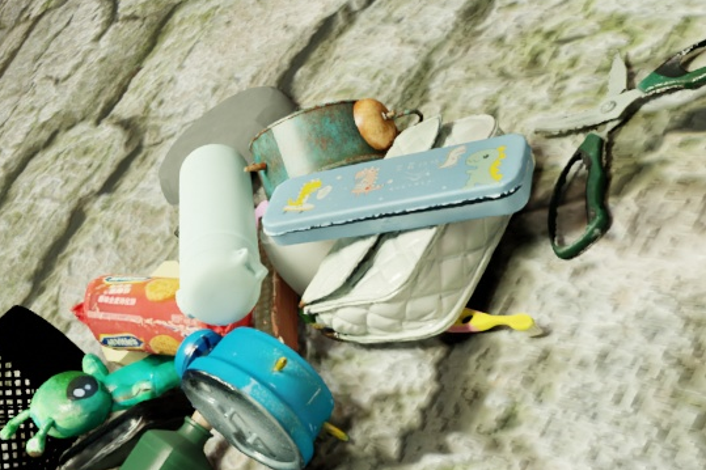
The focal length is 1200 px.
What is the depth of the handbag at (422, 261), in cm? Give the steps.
Edge pixels: (493, 118), (353, 343)
Real size across the line of sight ≈ 20.7 cm
Apparent size = √((493 − 353)² + (343 − 118)²) = 265 px
Depth = focal length × real size ÷ apparent size = 1200 × 20.7 ÷ 265 = 93.7 cm
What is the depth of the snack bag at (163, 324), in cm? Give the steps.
Edge pixels: (73, 306), (249, 324)
Real size across the line of sight ≈ 16.3 cm
Apparent size = √((249 − 73)² + (324 − 306)²) = 177 px
Depth = focal length × real size ÷ apparent size = 1200 × 16.3 ÷ 177 = 110.5 cm
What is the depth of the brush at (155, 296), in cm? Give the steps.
Edge pixels: (80, 319), (257, 239)
Real size across the line of sight ≈ 19.5 cm
Apparent size = √((257 − 80)² + (319 − 239)²) = 194 px
Depth = focal length × real size ÷ apparent size = 1200 × 19.5 ÷ 194 = 120.6 cm
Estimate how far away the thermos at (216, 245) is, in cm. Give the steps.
Edge pixels: (224, 144), (220, 325)
Real size across the line of sight ≈ 15.2 cm
Apparent size = √((224 − 220)² + (325 − 144)²) = 181 px
Depth = focal length × real size ÷ apparent size = 1200 × 15.2 ÷ 181 = 100.8 cm
